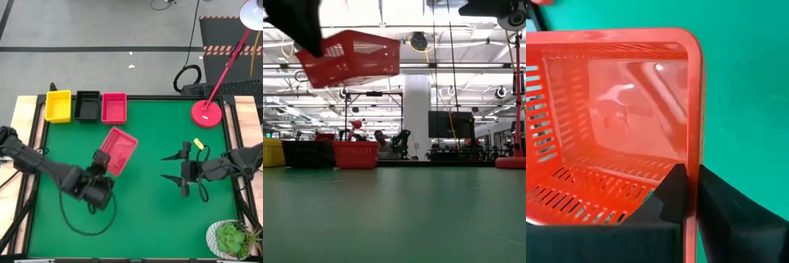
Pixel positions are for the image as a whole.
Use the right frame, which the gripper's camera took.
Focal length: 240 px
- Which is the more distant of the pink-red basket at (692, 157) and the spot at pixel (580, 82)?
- The spot at pixel (580, 82)
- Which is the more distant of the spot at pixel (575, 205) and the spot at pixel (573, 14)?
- The spot at pixel (573, 14)
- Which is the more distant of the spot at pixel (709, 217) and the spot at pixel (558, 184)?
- The spot at pixel (558, 184)
